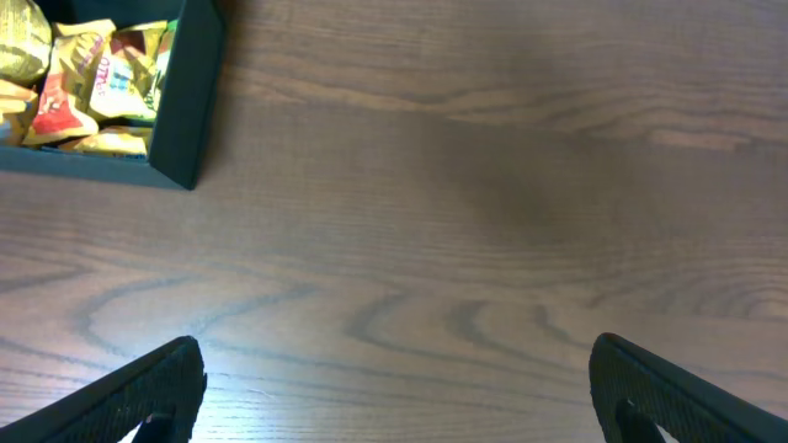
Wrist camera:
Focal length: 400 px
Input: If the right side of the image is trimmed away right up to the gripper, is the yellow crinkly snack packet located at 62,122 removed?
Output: no
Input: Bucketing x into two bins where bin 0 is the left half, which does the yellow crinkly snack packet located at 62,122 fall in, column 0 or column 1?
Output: column 0
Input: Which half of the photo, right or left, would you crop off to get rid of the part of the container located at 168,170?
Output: left
